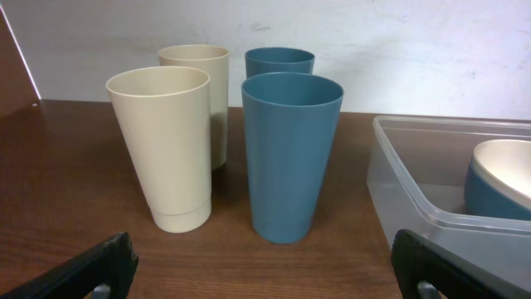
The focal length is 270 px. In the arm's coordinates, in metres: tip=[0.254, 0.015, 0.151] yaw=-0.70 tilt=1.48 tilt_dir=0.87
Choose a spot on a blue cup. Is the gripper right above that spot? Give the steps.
Blue cup: at (284, 146)
Spot straight below the gripper: below the picture
Gap right in the picture ≈ 0.016 m
Gap up in the picture ≈ 0.126 m
Picture right, in the arm's axes = (cos(yaw), sin(yaw)) = (cos(-0.70), sin(-0.70)) = (0.765, -0.644)
Picture up, in the arm's axes = (-sin(yaw), cos(yaw)) = (0.644, 0.765)
Move = gap right × picture right + gap up × picture up = 0.016 × (0.765, -0.644) + 0.126 × (0.644, 0.765) = (0.093, 0.086) m
Target = tip + move = (0.254, 0.015) + (0.093, 0.086) = (0.347, 0.101) m
Length of the move = √(0.093² + 0.086²) = 0.127 m
Lined up (within 0.02 m)? 0.127 ≥ 0.02, so no
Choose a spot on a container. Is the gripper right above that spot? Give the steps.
Container: at (423, 149)
Spot straight below the gripper: below the picture
Gap right in the picture ≈ 0.217 m
Gap up in the picture ≈ 0.251 m
Picture right, in the arm's axes = (cos(yaw), sin(yaw)) = (cos(-0.70), sin(-0.70)) = (0.765, -0.644)
Picture up, in the arm's axes = (-sin(yaw), cos(yaw)) = (0.644, 0.765)
Move = gap right × picture right + gap up × picture up = 0.217 × (0.765, -0.644) + 0.251 × (0.644, 0.765) = (0.328, 0.052) m
Target = tip + move = (0.254, 0.015) + (0.328, 0.052) = (0.582, 0.067) m
Length of the move = √(0.328² + 0.052²) = 0.332 m
Lined up (within 0.02 m)? 0.332 ≥ 0.02, so no
